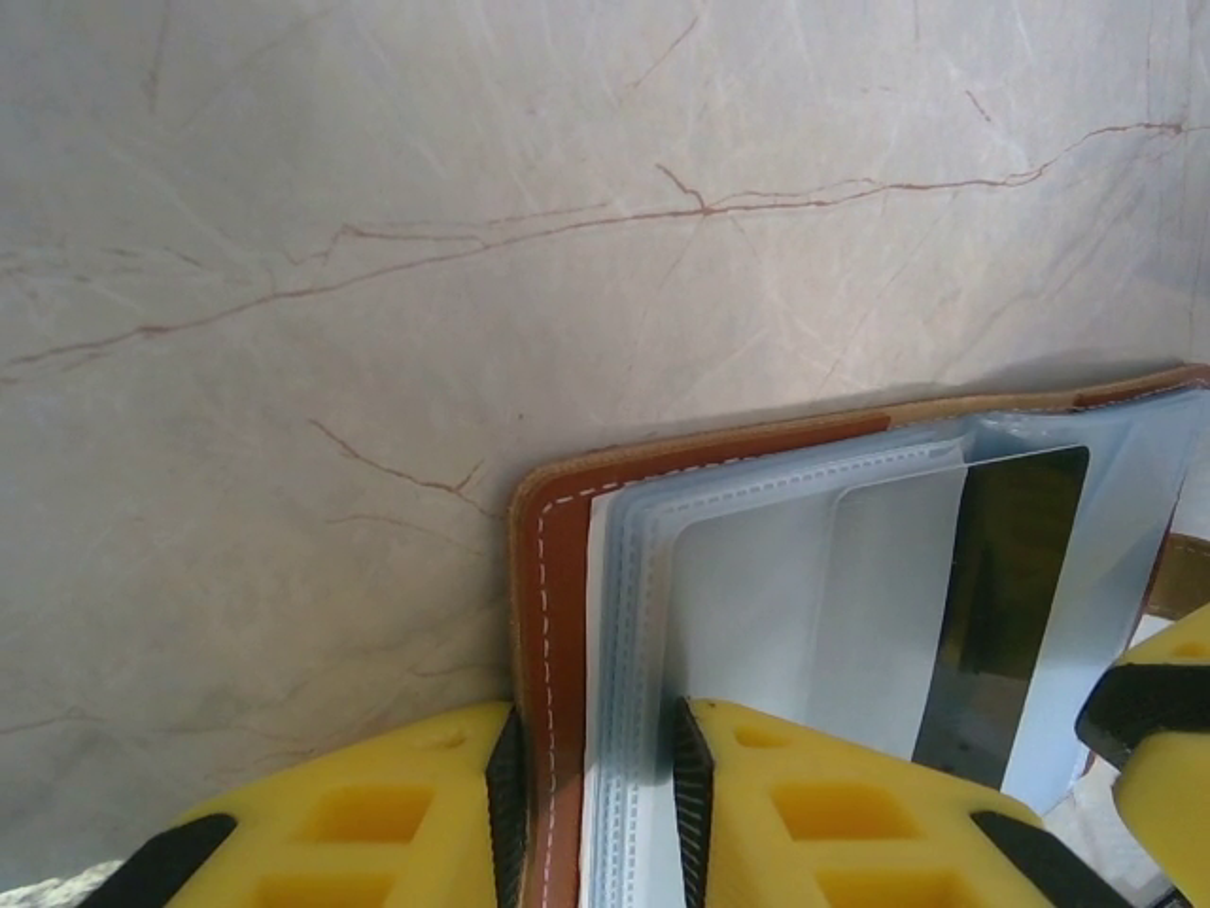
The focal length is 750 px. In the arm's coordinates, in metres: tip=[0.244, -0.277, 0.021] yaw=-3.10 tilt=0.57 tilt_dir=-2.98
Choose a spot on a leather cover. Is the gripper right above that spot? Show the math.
Leather cover: pixel (556, 570)
Going straight down, the gripper lands at: (600, 737)
Error right in the image ≈ -0.006 m
Error up in the image ≈ 0.026 m
Image right, in the arm's axes = (cos(yaw), sin(yaw)) = (cos(-3.10), sin(-3.10)) = (-0.999, -0.042)
Image up, in the arm's axes = (-sin(yaw), cos(yaw)) = (0.042, -0.999)
Move = error right * image right + error up * image up = -0.006 * (-0.999, -0.042) + 0.026 * (0.042, -0.999) = (0.007, -0.026) m
New position = tip + move = (0.244, -0.277) + (0.007, -0.026) = (0.251, -0.303) m
Length of the move = sqrt(0.007^2 + (-0.026)^2) = 0.027 m
Lined up (within 0.02 m)? 0.027 >= 0.02, so no
